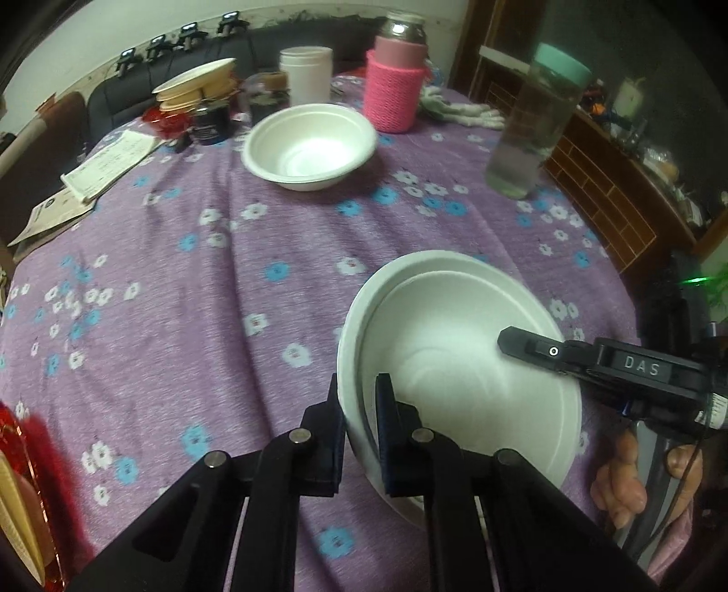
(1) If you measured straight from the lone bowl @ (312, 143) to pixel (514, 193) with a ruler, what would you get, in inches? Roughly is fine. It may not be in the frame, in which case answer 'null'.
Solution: approximately 10 inches
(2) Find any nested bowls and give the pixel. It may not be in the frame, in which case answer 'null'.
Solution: (460, 364)
